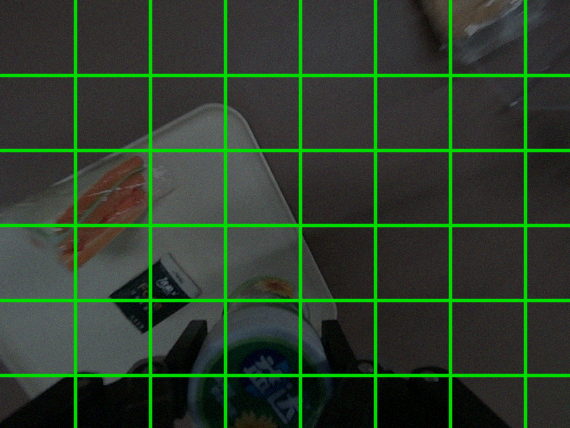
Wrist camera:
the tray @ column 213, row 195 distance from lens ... 34.7 cm
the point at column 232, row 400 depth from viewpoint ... 12.1 cm
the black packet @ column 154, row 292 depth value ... 34.4 cm
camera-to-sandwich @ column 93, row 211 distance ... 28.3 cm
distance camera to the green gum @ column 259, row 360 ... 12.2 cm
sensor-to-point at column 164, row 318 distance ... 35.4 cm
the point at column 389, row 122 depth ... 32.5 cm
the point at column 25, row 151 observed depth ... 34.5 cm
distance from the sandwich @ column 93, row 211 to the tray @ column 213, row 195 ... 10.8 cm
